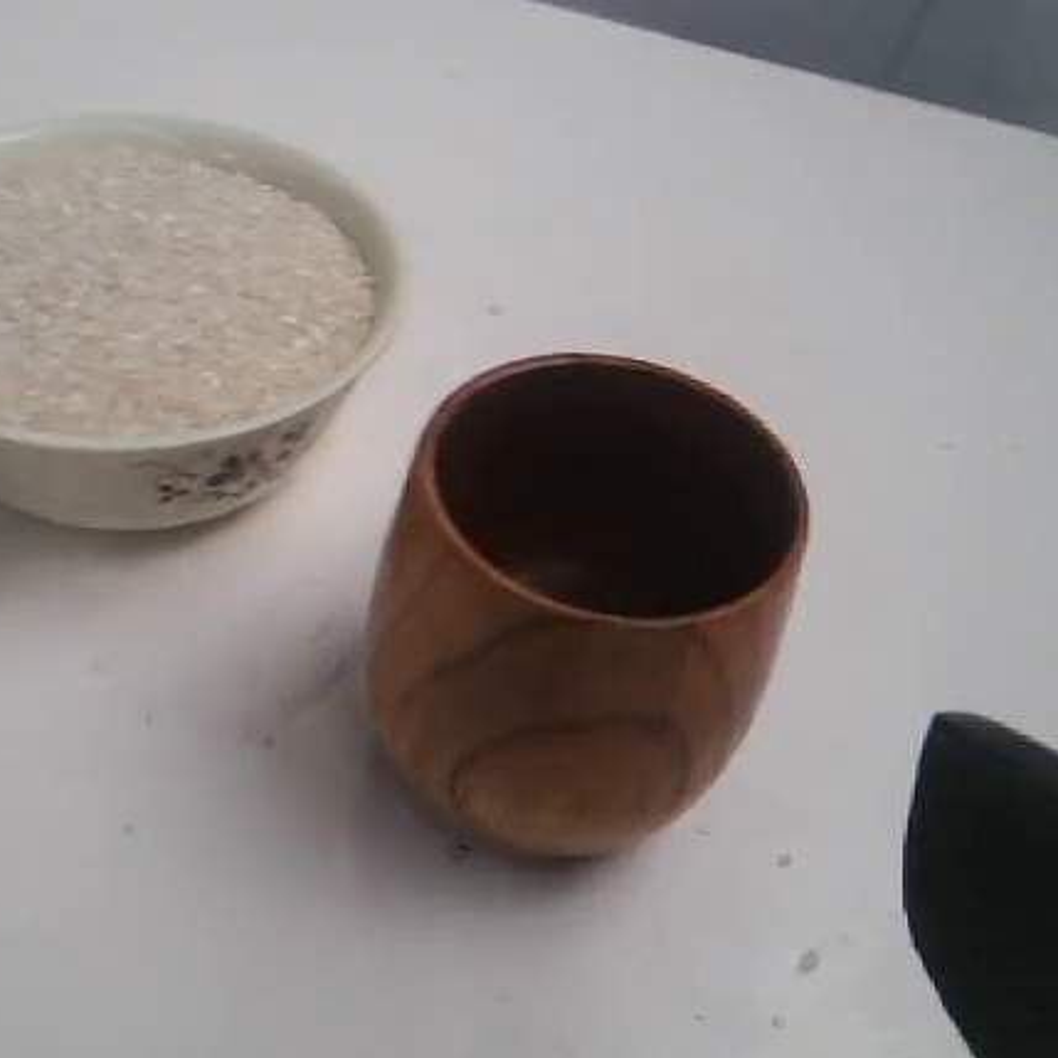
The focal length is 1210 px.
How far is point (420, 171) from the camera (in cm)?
41.5
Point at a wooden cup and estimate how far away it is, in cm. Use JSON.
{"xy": [588, 573], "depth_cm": 25.5}
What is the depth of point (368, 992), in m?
0.219
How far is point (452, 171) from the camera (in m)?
0.418
